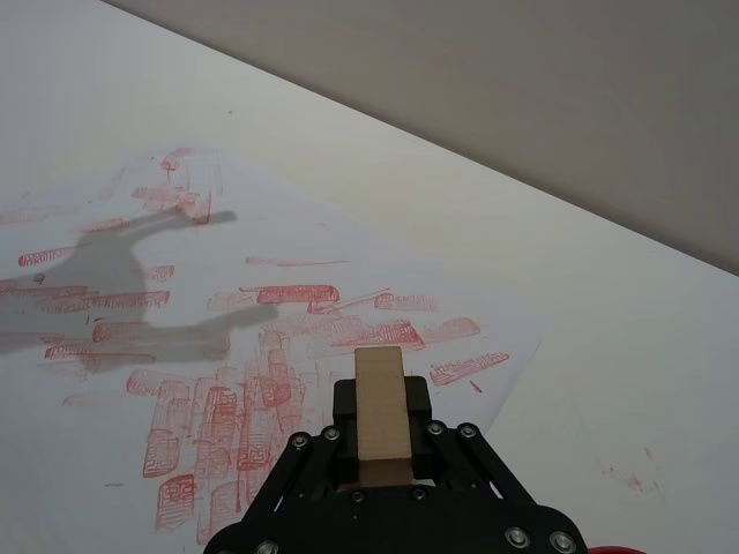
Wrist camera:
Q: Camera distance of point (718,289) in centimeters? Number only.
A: 26.9
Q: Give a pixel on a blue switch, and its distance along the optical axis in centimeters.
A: not in view
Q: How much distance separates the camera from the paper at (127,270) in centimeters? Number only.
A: 23.9
